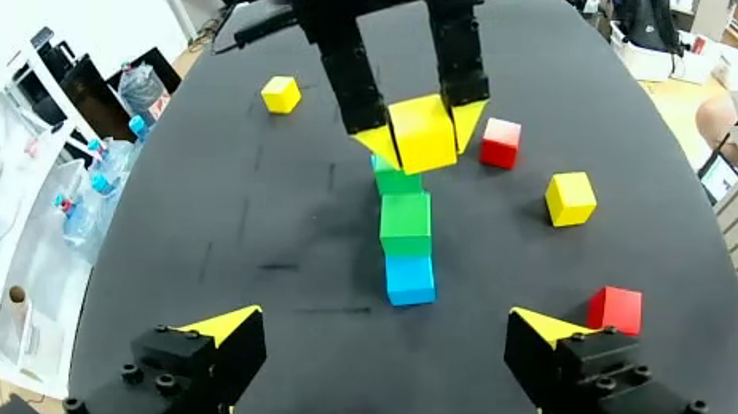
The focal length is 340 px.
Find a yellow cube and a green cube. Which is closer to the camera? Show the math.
Yellow cube: pixel (571, 203), depth ≈ 21.7 cm
Green cube: pixel (405, 226), depth ≈ 19.6 cm
Compare the depths: 19.6 < 21.7
Answer: green cube
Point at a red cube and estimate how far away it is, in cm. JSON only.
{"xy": [501, 142], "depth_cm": 26.0}
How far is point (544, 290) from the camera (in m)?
0.214
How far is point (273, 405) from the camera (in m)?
0.192
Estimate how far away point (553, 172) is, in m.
0.271
